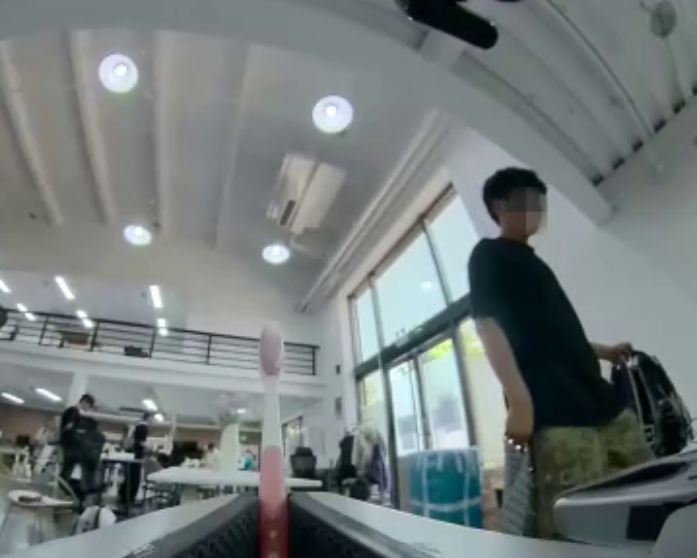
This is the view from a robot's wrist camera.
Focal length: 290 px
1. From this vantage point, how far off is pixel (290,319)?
Approximately 259.4 inches.
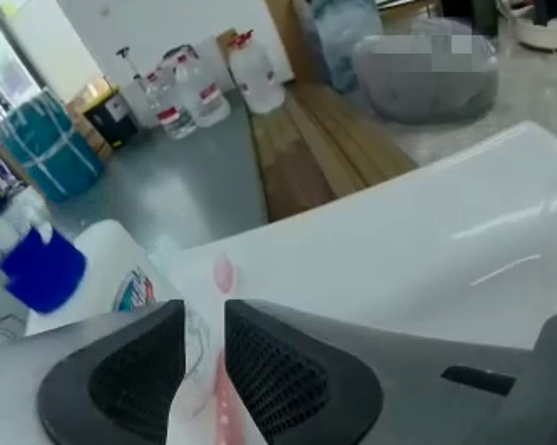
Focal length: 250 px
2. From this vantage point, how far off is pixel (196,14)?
Approximately 63.1 inches.
